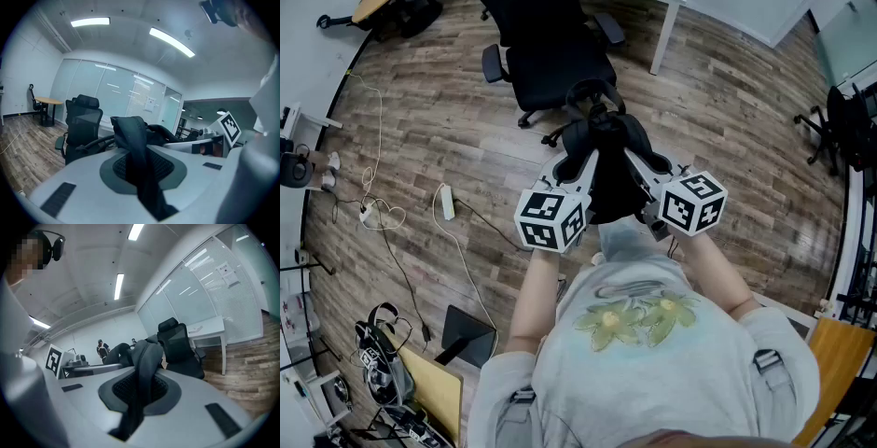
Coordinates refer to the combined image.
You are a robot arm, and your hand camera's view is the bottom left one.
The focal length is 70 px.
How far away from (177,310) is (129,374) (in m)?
2.078

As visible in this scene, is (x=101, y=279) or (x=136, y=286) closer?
(x=101, y=279)

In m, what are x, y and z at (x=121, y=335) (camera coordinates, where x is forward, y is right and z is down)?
(3.317, -1.001, 0.031)

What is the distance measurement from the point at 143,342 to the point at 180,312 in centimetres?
200.4

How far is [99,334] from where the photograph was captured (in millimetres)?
2982

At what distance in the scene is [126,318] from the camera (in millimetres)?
3511

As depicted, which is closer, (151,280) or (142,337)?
(151,280)

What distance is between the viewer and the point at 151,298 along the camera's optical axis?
2.310 m

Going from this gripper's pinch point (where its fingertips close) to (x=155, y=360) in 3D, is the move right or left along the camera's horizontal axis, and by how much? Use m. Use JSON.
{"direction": "right", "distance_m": 0.028}

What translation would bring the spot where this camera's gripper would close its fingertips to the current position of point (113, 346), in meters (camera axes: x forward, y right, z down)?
(2.989, -1.366, 0.541)

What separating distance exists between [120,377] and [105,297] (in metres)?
3.502

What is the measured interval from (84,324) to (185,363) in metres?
4.033

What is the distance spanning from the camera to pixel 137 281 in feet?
7.305

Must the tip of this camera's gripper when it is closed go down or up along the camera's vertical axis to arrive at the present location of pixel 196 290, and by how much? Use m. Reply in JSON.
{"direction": "up", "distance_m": 1.041}

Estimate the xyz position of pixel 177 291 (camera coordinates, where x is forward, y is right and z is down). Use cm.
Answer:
(144.0, 95.7, -113.3)

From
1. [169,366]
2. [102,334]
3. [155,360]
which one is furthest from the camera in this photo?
[102,334]

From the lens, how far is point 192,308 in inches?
51.86

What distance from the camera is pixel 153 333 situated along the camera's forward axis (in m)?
3.157

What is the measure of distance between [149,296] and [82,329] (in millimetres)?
3541

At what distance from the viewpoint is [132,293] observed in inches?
112.71

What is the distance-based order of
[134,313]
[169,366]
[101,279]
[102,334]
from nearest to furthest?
1. [169,366]
2. [101,279]
3. [102,334]
4. [134,313]

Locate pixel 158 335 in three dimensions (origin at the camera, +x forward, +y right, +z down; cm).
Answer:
(108.1, 29.0, 1.0)

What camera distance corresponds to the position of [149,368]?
8.2cm

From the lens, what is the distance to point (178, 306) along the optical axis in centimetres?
160.0

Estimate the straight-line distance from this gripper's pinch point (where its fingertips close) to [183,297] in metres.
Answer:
1.945

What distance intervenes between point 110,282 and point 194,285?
277.7cm

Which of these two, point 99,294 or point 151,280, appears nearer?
point 151,280
